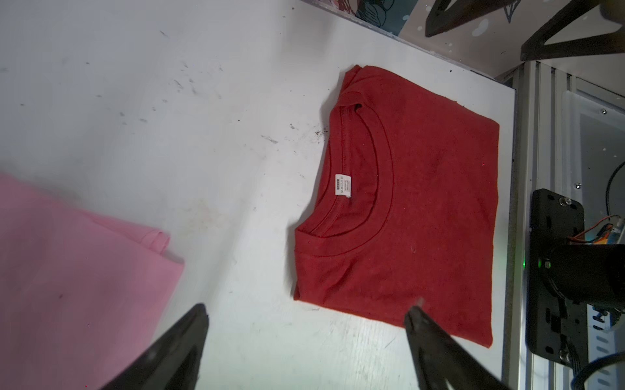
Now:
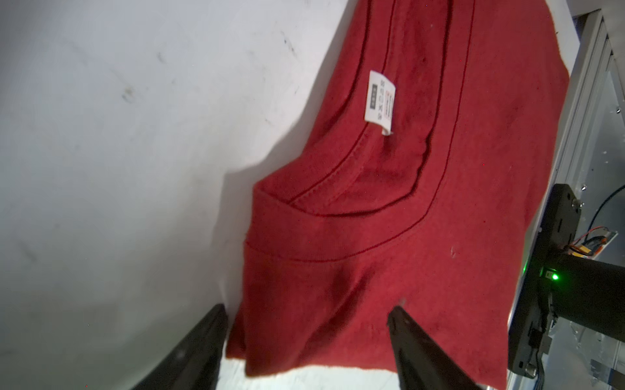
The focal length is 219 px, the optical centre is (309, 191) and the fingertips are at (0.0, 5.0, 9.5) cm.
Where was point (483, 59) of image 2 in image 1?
[401, 147]
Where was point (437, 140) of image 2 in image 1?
[381, 192]
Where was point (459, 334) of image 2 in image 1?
[435, 302]
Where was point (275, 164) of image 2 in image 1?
[303, 219]
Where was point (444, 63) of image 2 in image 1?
[376, 156]
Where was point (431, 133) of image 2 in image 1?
[377, 189]
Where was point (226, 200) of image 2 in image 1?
[288, 235]
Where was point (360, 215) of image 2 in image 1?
[342, 234]
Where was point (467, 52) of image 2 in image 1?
[389, 146]
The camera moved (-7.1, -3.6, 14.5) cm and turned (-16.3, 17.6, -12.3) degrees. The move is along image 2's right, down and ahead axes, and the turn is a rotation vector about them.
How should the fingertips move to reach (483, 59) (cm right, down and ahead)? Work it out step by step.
Same point in image 1: (401, 147)
Lens distortion: small
Without the rotation = (401, 147) rotated by (16.3, -17.6, 12.3) degrees = (347, 98)
Shift in x = 347 - 483 = -136 px
Pixels from centre = 347 - 309 = 38 px
Depth = (focal length · move right - pixels from centre · move ahead) / shift = (219 · (-7.1) - 38 · 14.5) / (-136) = (-1554.9 - 551) / (-136) = -2105.9 / (-136) = 15.5 cm
Right of the camera ≈ 12.4 cm
Down from the camera ≈ -8.8 cm
Offset = (right, down, depth) - fingertips = (12.4, -8.8, 15.5) - (0.0, 5.0, 9.5) = (12.4, -13.8, 6.0) cm
Between the fingers? no
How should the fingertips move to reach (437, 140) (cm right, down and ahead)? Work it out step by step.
Same point in image 1: (381, 192)
Lens distortion: small
Without the rotation = (381, 192) rotated by (16.3, -17.6, 12.3) degrees = (317, 138)
Shift in x = 317 - 437 = -120 px
Pixels from centre = 317 - 309 = 8 px
Depth = (focal length · move right - pixels from centre · move ahead) / shift = (219 · (-7.1) - 8 · 14.5) / (-120) = (-1554.9 - 116) / (-120) = -1670.9 / (-120) = 13.9 cm
Right of the camera ≈ 8.1 cm
Down from the camera ≈ -3.0 cm
Offset = (right, down, depth) - fingertips = (8.1, -3.0, 13.9) - (0.0, 5.0, 9.5) = (8.1, -8.0, 4.4) cm
Between the fingers? no
